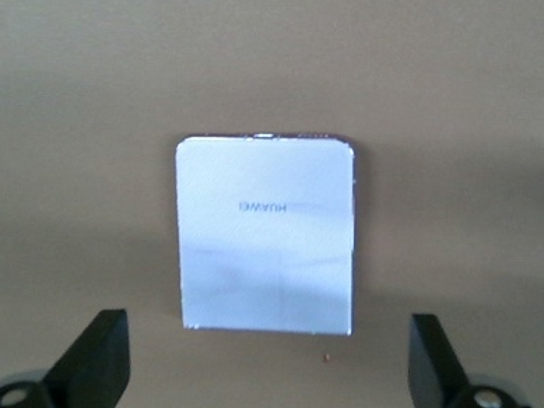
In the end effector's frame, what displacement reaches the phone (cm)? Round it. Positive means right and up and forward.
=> [-1, +3, +7]
